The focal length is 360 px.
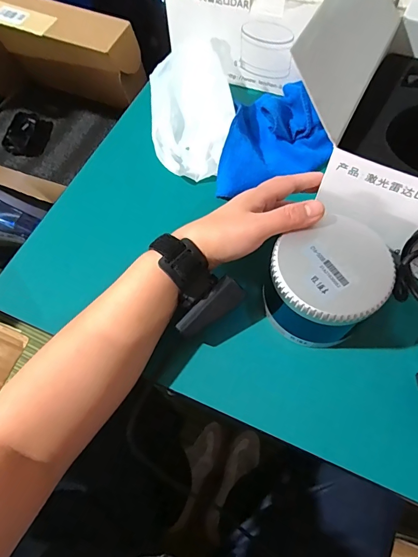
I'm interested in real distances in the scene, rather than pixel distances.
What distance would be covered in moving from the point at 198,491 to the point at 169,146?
77.6cm

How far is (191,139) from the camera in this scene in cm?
44.9

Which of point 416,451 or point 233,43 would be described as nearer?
point 416,451

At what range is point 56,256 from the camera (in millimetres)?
446

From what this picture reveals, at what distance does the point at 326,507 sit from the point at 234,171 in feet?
1.543

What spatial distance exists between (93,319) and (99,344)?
0.025 metres

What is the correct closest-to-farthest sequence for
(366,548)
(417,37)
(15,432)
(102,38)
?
(15,432)
(417,37)
(366,548)
(102,38)

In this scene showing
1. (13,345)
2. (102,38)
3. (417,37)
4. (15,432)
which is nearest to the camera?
(15,432)

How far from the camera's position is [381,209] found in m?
0.315

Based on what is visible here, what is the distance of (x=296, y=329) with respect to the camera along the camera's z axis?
34.4 centimetres

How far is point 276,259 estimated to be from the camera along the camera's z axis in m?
0.302

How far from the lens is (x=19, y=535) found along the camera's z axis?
10.33 inches

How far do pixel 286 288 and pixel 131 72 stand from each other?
0.539 m

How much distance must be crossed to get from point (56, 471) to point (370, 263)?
30.6 cm

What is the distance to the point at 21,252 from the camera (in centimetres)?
41.4

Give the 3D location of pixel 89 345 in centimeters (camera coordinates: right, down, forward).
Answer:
(-9.7, 5.4, 29.3)

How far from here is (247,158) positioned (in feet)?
1.395

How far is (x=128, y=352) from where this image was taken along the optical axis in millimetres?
301

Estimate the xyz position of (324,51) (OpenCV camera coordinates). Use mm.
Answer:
(96, -188, 297)

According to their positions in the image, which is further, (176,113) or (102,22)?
(102,22)

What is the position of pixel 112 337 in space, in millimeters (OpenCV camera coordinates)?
(-79, 49, 295)

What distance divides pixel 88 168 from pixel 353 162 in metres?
0.322

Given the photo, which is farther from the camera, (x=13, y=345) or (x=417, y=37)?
(x=417, y=37)
